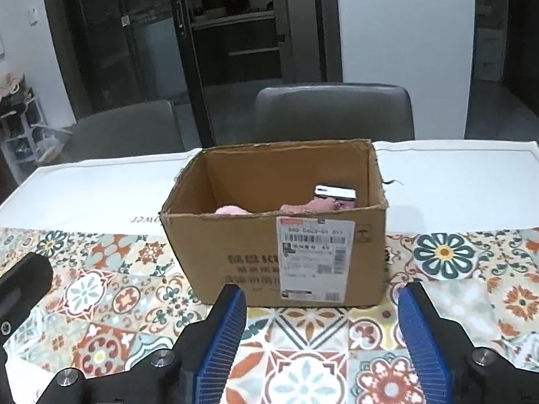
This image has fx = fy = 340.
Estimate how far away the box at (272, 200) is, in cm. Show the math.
Real size ≈ 20.3 cm
Edge pixels: (272, 143), (274, 306)
Apparent size = √((274 - 272)² + (306 - 143)²) = 163 px
Distance = focal length · real size / apparent size = 340 · 20.3 / 163 = 42.3 cm
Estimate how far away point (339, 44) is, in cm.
135.8
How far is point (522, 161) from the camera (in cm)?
63.4
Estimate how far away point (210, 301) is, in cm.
40.7
